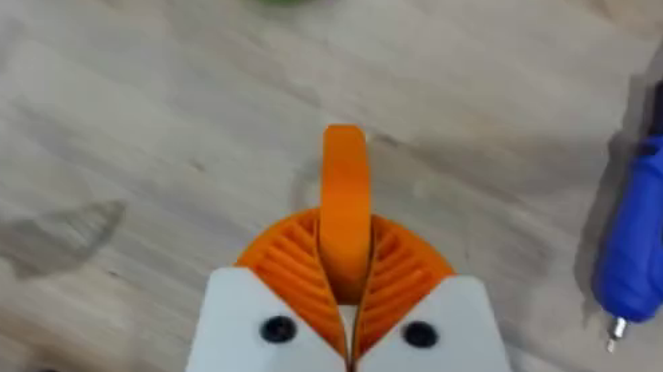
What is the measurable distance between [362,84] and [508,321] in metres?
0.211

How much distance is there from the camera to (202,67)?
1.273 feet

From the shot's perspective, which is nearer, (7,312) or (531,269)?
(531,269)

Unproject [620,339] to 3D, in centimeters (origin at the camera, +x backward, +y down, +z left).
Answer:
(-35.4, 11.3, -21.3)

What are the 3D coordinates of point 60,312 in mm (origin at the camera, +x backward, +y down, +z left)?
(-408, 105, 225)

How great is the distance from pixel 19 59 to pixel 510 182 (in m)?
0.402

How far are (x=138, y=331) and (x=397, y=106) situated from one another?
27.6 centimetres

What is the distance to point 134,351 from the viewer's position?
402 millimetres

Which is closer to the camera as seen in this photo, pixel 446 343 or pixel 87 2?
pixel 446 343

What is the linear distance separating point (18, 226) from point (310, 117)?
26.0 centimetres

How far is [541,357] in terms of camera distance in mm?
361

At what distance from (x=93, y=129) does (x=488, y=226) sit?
1.053 ft

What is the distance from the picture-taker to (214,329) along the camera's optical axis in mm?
137

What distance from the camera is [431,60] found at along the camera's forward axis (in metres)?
0.370

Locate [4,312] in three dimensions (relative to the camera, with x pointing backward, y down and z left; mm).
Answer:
(-413, 107, 275)

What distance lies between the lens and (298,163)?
1.255 ft

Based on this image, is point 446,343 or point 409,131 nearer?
point 446,343

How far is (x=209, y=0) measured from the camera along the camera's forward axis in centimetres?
38.5

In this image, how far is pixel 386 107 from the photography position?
1.229 ft

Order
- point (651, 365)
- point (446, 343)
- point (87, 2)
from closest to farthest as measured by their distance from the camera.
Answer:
point (446, 343) < point (651, 365) < point (87, 2)

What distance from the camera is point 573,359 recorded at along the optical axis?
35.8 cm

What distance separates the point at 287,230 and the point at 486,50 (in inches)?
10.20

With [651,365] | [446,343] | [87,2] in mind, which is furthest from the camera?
[87,2]
